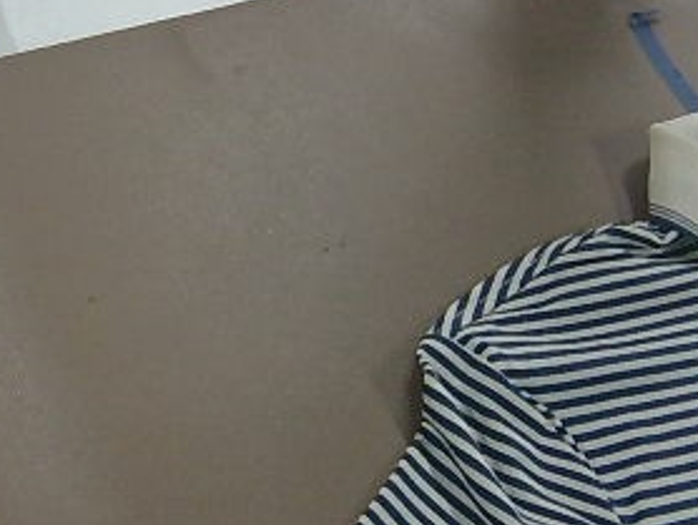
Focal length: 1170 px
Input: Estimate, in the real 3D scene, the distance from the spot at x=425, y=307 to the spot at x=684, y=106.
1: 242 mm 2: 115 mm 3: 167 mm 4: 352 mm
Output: 3
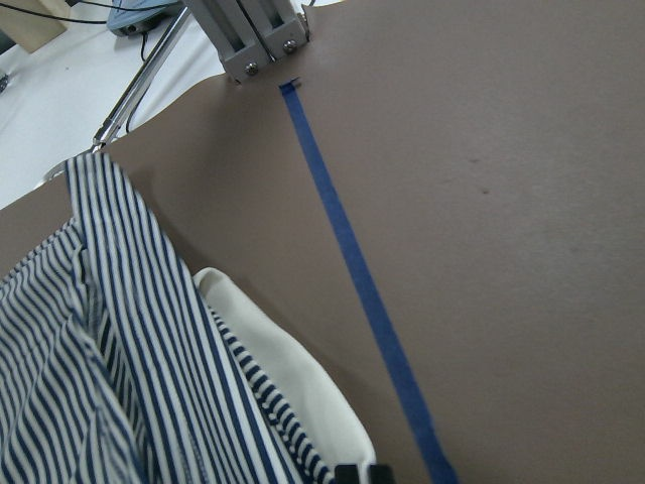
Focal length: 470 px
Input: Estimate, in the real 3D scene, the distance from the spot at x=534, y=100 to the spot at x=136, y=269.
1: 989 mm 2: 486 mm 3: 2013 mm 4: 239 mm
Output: 4
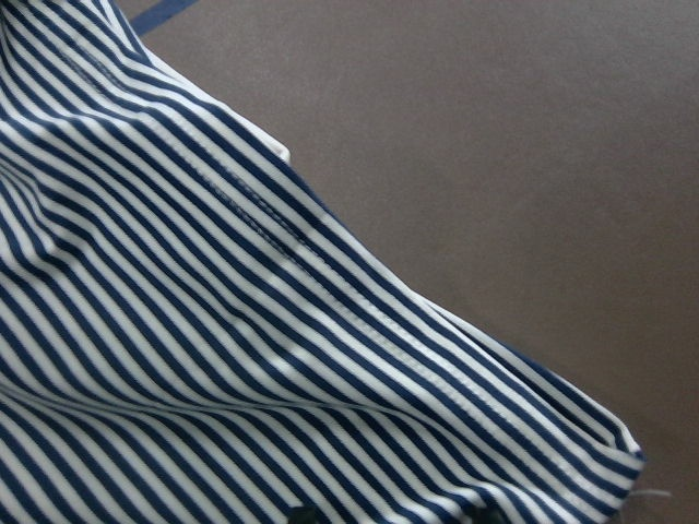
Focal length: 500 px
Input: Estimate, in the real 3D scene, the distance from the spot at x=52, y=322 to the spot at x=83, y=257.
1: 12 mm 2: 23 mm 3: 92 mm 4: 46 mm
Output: 2
